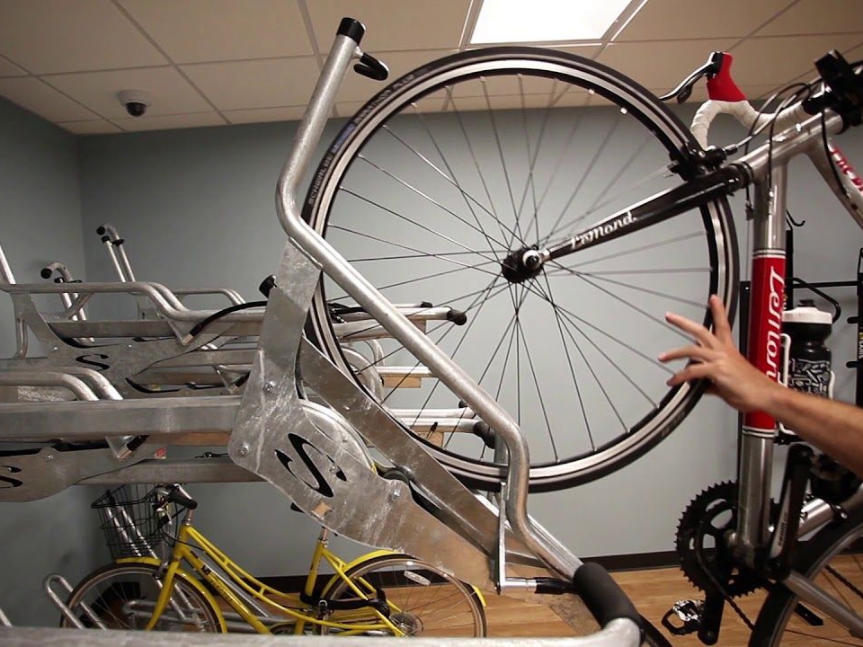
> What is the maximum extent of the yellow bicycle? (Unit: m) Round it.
About 1.5 meters.
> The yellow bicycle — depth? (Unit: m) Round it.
About 2.1 meters.
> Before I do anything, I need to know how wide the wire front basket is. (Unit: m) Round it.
About 0.3 meters.
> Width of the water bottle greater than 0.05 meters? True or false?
True.
